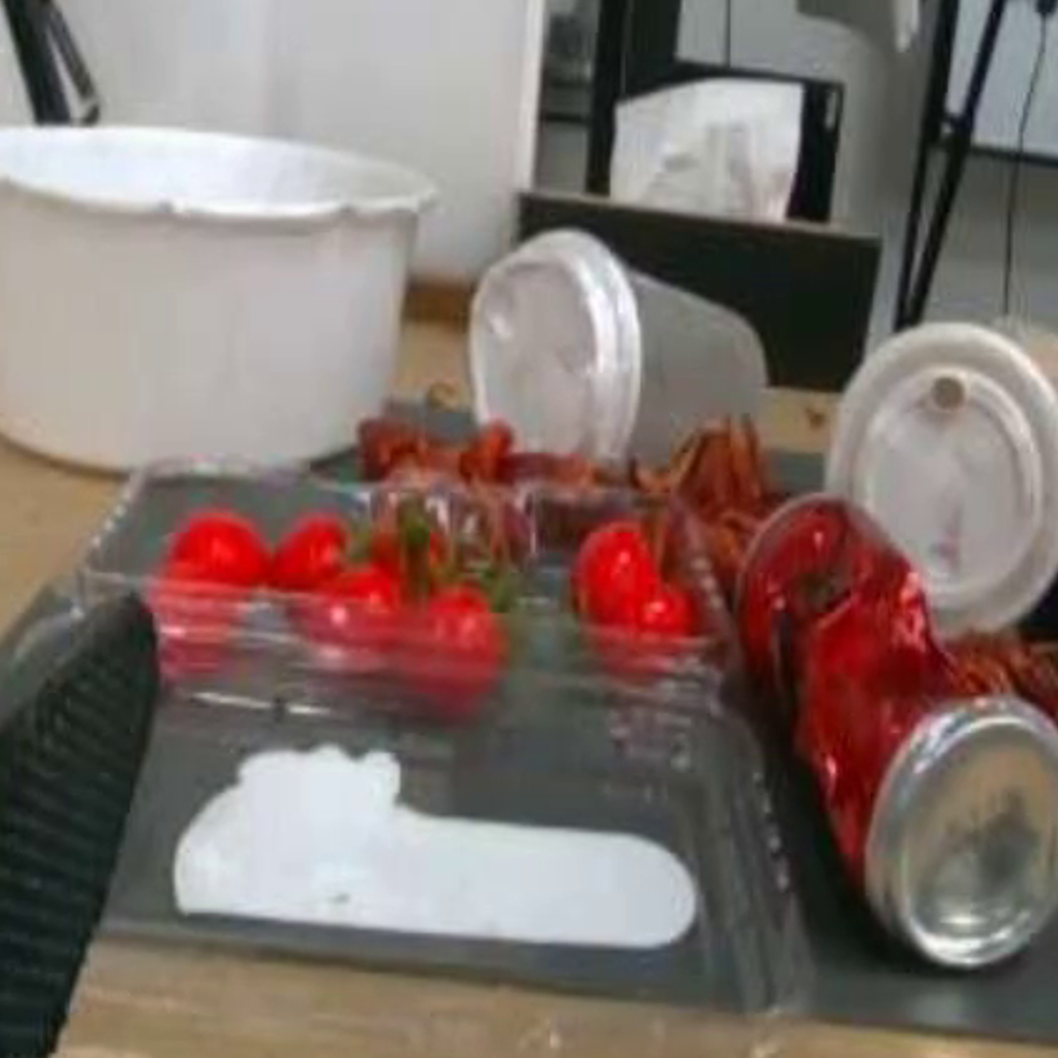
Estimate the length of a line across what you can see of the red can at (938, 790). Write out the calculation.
Physical size ~ 12.5 cm
Opposite edges: (743, 569), (1049, 916)
Apparent size = sqrt((1049 - 743)**2 + (916 - 569)**2) = 463 px
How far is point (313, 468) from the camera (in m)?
0.525
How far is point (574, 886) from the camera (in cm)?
28.8
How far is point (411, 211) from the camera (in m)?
0.520
